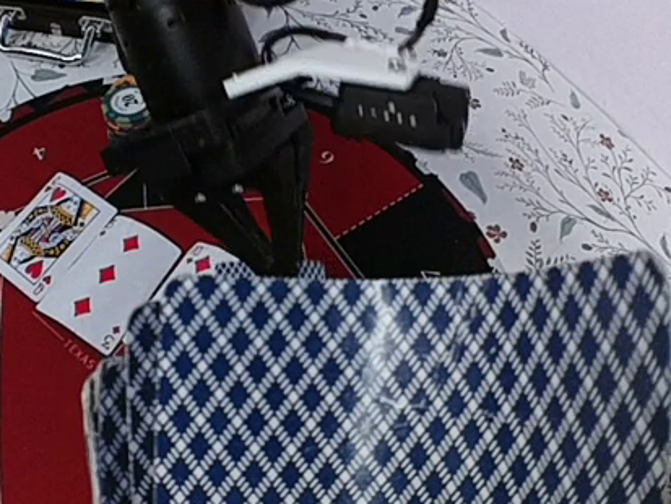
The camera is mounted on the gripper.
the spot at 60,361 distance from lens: 29.6 cm
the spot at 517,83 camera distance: 51.2 cm
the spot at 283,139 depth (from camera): 22.9 cm
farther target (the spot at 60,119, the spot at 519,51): The spot at 519,51
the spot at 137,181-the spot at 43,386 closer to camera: The spot at 43,386
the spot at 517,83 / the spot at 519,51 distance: 6.0 cm
